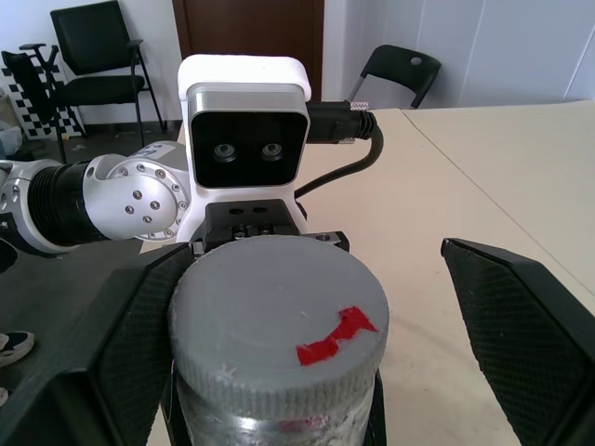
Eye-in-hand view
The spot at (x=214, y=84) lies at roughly 12.0 cm from the camera.
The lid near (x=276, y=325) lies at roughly 7.1 cm from the camera.
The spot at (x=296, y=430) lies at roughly 6.7 cm from the camera.
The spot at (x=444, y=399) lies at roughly 23.7 cm from the camera.
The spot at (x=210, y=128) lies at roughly 12.3 cm from the camera.
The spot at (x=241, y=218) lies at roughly 14.5 cm from the camera.
